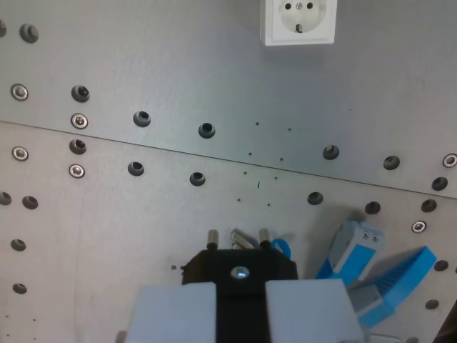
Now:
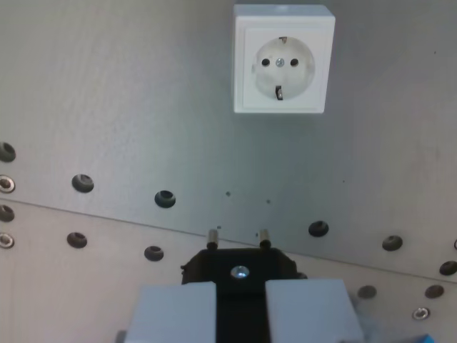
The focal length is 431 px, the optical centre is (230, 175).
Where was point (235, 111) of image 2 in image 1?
[266, 44]
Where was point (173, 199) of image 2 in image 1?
[213, 130]
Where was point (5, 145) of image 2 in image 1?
[80, 88]
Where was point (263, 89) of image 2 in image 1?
[287, 25]
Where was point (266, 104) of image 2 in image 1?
[290, 37]
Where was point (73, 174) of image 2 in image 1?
[134, 111]
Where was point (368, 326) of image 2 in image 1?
[374, 232]
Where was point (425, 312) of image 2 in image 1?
[422, 225]
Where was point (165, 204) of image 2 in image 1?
[206, 134]
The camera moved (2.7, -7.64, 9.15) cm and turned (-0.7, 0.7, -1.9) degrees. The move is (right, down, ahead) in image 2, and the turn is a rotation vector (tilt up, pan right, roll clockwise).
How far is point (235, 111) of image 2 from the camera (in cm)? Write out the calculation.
In image 1: (266, 44)
Lens distortion: small
With the camera's turn undone = (266, 44) rotated by (0.7, -0.7, 1.9) degrees = (265, 40)
Shift in y = 40 - 111 = -71 px
Pixels from centre = 40 - 175 = -135 px
Depth = (focal length * move down - pixels from centre * move ahead) / shift = (431 * (-7.64) - (-135) * 9.15) / (-71) = (-3292.84 - (-1235.25)) / (-71) = -2057.59 / (-71) = 29.0 cm
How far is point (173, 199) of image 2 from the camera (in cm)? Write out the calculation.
In image 1: (213, 130)
Lens distortion: small
With the camera's turn undone = (213, 130) rotated by (0.7, -0.7, 1.9) degrees = (209, 124)
Shift in y = 124 - 199 = -75 px
Pixels from centre = 124 - 175 = -51 px
Depth = (focal length * move down - pixels from centre * move ahead) / shift = (431 * (-7.64) - (-51) * 9.15) / (-75) = (-3292.84 - (-466.65)) / (-75) = -2826.19 / (-75) = 37.7 cm
